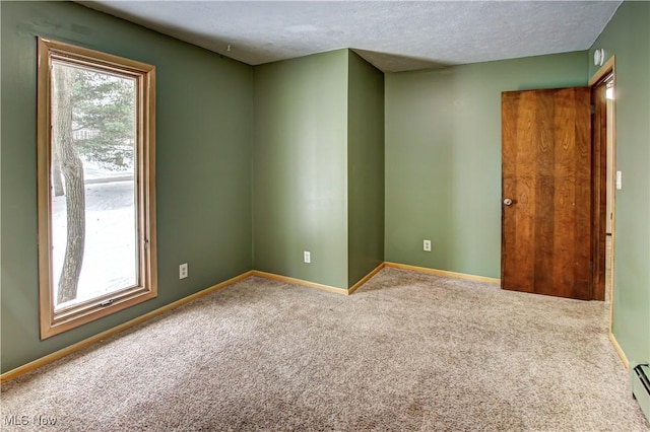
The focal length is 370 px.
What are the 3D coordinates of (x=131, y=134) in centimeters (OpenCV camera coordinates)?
(-151, -64, 287)

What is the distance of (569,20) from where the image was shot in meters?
2.73

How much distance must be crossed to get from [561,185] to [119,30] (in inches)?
155

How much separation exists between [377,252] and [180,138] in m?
2.44

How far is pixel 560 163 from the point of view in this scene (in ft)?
11.2

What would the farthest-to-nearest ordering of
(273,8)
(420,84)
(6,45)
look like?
(420,84), (273,8), (6,45)

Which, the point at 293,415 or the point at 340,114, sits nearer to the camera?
the point at 293,415

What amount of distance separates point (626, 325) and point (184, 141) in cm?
352

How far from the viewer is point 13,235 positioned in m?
2.15

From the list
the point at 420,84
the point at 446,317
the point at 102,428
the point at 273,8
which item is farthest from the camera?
the point at 420,84

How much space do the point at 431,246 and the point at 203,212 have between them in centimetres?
253

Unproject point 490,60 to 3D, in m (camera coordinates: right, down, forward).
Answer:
(1.69, -1.60, 3.76)

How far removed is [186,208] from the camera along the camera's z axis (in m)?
3.32

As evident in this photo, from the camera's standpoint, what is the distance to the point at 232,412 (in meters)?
1.85

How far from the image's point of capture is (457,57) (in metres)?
3.67

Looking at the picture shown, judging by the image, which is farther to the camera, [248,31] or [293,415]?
[248,31]

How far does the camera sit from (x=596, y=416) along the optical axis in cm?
180

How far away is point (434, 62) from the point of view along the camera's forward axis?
3.85m

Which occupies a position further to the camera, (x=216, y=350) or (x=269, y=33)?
(x=269, y=33)

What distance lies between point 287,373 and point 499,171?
9.76ft

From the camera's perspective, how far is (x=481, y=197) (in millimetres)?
3953

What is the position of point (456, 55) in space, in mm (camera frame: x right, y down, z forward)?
(1288, -1576, 3600)

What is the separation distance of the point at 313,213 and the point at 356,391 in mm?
2038
